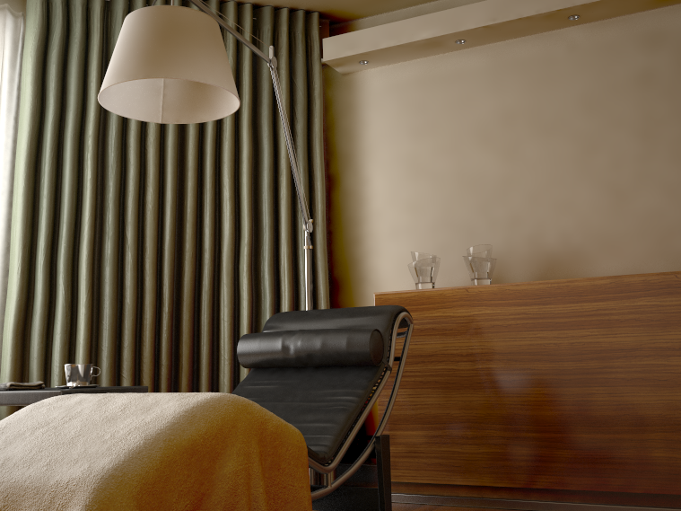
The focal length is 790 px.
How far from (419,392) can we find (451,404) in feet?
0.50

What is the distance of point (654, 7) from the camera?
3.63m

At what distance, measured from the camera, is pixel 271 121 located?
13.4 ft

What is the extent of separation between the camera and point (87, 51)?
152 inches

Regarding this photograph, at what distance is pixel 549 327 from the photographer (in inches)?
129

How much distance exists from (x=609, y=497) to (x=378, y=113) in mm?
2173

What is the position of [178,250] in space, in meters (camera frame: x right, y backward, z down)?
(-0.80, -3.92, -0.03)

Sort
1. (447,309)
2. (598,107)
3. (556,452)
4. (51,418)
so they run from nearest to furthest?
(51,418) < (556,452) < (447,309) < (598,107)

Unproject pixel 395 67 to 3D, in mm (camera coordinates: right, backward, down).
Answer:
(297, -4228, -1016)

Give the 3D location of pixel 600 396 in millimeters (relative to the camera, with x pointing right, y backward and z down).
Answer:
(1013, -3173, 544)

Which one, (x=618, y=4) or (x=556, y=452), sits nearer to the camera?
(x=556, y=452)

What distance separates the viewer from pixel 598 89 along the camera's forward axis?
3.73 meters

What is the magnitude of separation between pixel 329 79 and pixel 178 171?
105cm

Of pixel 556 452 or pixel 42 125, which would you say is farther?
pixel 42 125

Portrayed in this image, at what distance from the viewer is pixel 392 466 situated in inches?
139

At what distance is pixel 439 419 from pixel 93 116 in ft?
6.97

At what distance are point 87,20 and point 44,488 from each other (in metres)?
2.87

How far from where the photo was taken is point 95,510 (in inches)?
61.9

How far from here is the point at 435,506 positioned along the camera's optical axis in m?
3.41

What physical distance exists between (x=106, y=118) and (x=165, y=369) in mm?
1246

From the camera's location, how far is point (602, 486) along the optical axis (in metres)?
3.14

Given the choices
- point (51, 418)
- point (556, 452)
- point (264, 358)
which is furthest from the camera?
point (556, 452)

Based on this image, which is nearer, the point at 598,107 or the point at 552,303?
the point at 552,303
